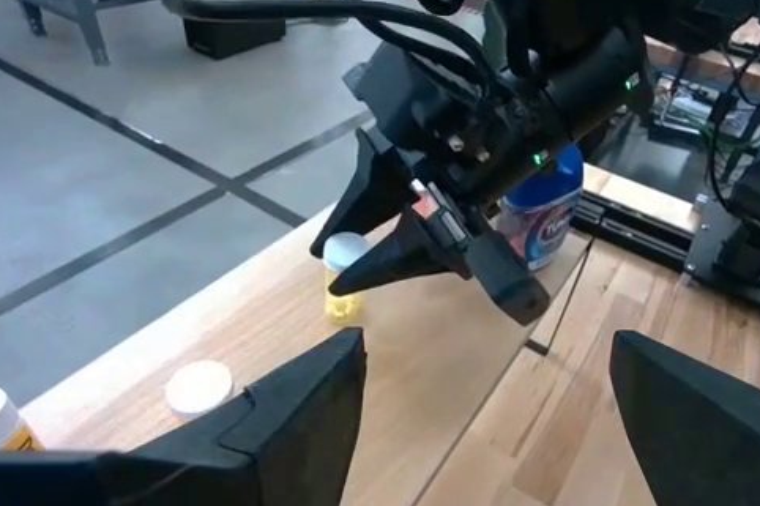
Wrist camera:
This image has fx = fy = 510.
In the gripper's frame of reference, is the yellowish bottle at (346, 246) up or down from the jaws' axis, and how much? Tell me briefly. You'd move 3.6 centimetres down.
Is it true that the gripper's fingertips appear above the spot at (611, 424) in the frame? Yes.
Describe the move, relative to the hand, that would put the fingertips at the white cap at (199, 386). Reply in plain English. About 12.1 centimetres to the left, 7.0 centimetres down and 9.3 centimetres forward.
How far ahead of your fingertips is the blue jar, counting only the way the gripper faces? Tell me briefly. Approximately 24.4 centimetres.
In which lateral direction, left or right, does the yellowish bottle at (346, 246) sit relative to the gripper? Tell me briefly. Easy: left.
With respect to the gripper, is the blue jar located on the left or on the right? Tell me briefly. Right for the blue jar.
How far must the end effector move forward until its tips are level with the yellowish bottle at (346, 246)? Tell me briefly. 18.9 centimetres from the fingertips.
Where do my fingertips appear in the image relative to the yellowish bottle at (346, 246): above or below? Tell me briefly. The fingertips appear below the yellowish bottle at (346, 246) in the image.
